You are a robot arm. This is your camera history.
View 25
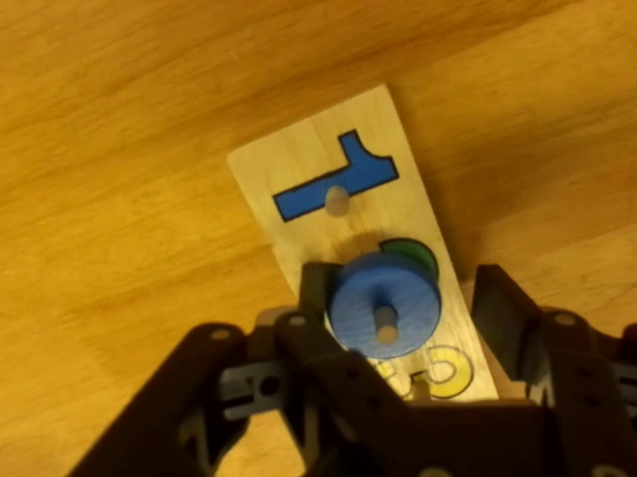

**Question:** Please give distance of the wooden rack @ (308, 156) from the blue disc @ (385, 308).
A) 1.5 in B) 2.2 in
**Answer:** B)

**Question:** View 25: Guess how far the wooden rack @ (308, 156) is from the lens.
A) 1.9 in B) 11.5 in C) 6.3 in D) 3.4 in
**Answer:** C)

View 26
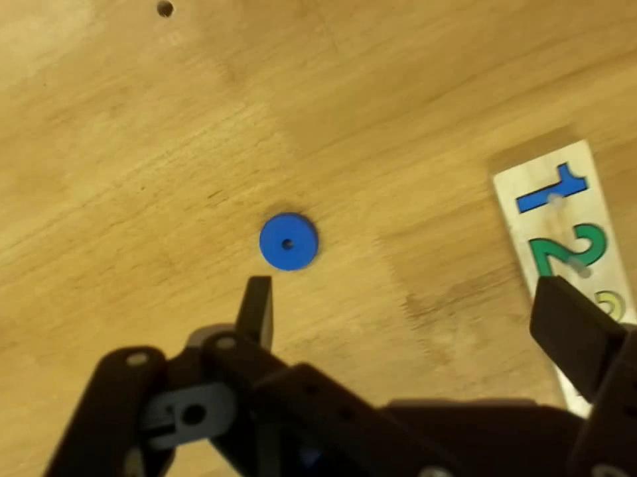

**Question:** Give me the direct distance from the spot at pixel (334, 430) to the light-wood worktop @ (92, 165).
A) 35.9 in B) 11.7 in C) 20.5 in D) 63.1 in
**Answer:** B)

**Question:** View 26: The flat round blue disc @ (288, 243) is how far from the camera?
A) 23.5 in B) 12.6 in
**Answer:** B)

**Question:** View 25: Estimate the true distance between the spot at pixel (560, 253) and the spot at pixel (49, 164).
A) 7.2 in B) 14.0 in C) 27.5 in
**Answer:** A)

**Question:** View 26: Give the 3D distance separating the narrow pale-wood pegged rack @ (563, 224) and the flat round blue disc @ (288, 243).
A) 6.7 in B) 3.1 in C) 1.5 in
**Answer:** A)

